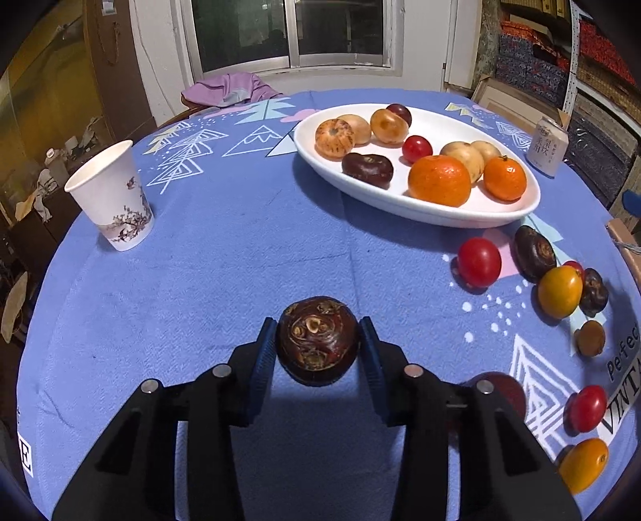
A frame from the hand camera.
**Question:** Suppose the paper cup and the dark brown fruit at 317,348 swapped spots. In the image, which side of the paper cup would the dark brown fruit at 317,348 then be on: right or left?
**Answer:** left

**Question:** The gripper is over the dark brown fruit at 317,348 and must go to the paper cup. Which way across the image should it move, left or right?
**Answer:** left

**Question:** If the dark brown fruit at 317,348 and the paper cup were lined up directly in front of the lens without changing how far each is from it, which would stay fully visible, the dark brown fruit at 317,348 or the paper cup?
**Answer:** the dark brown fruit

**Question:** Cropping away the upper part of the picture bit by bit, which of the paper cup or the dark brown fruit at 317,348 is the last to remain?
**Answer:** the dark brown fruit

